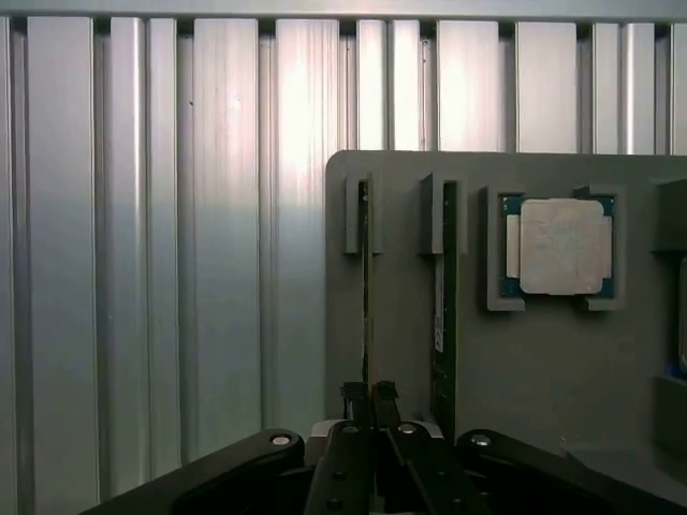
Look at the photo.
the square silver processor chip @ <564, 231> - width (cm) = 4.2
